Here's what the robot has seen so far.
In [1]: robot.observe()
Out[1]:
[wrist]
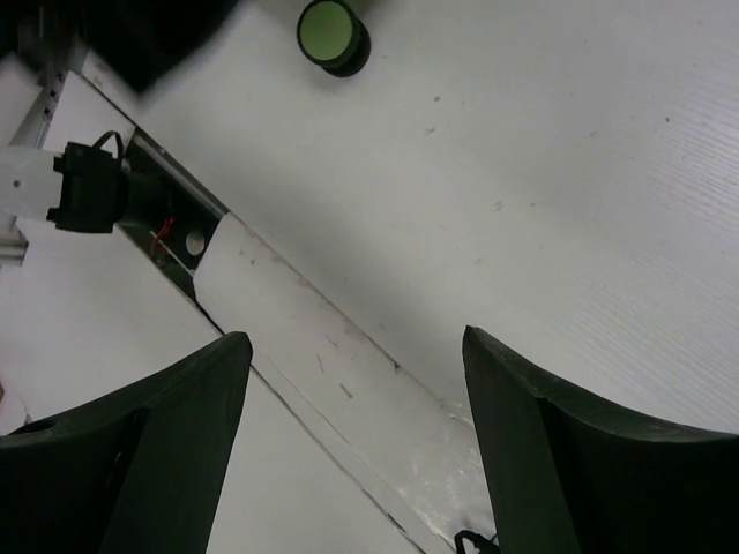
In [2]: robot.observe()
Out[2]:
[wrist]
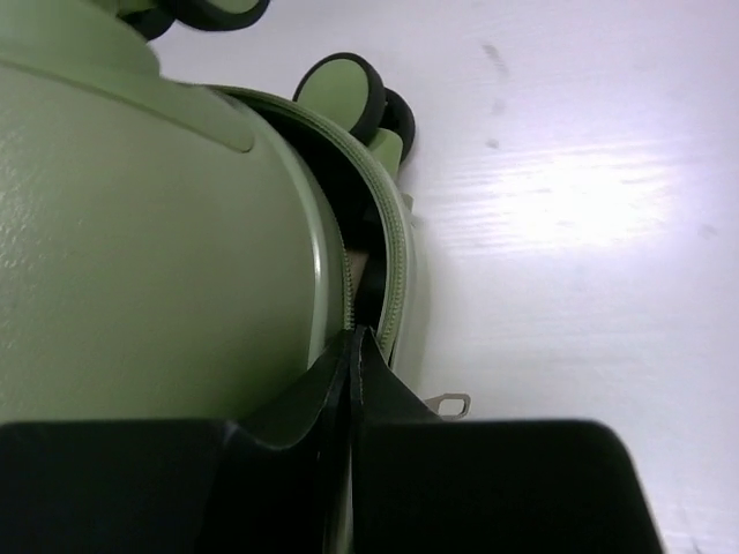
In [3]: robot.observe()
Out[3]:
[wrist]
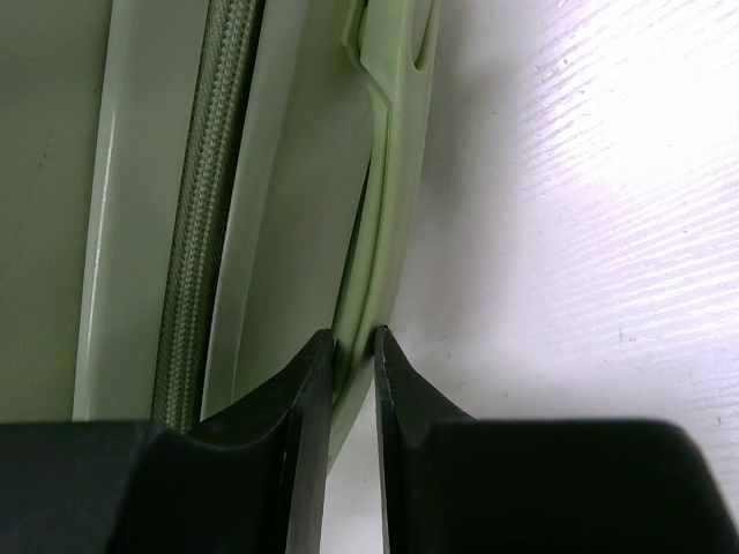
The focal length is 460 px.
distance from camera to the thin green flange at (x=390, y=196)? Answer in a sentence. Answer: It's 5.2 inches away.
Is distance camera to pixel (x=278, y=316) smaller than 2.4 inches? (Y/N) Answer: N.
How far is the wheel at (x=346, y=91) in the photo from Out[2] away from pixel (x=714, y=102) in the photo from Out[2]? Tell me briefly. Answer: Estimated: 7.5 inches.
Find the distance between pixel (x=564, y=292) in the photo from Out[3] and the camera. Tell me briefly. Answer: Close to 7.2 inches.
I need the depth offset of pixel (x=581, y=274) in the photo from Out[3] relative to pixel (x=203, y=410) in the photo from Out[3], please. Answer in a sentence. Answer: It's 2.2 inches deeper.
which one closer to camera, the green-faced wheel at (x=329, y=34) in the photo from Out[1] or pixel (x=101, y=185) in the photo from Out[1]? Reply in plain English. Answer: Going with the green-faced wheel at (x=329, y=34) in the photo from Out[1].
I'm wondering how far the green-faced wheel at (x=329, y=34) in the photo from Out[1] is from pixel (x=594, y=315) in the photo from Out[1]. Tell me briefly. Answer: Looks like 12.1 inches.
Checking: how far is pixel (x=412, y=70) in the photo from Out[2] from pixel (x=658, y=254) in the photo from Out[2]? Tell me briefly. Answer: Just about 6.9 inches.
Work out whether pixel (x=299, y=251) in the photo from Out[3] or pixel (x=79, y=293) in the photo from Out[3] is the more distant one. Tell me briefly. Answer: Probably pixel (x=299, y=251) in the photo from Out[3].
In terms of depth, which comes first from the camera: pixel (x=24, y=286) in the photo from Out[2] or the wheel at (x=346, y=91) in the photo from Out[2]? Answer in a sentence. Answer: It looks like pixel (x=24, y=286) in the photo from Out[2] is nearer.
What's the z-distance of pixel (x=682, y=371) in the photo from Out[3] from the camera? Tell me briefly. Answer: Roughly 6.5 inches from the viewpoint.
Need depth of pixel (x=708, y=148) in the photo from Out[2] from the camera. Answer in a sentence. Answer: Pixel (x=708, y=148) in the photo from Out[2] sits about 9.2 inches away.
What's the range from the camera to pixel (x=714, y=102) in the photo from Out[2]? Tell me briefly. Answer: Depth: 9.2 inches.
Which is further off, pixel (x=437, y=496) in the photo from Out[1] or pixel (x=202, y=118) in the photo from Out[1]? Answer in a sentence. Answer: It's pixel (x=202, y=118) in the photo from Out[1].
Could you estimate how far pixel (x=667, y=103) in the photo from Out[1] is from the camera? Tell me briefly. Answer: Somewhere near 12.0 inches.
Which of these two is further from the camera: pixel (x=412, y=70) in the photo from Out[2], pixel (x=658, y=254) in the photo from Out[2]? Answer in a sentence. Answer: Pixel (x=412, y=70) in the photo from Out[2] is deeper.
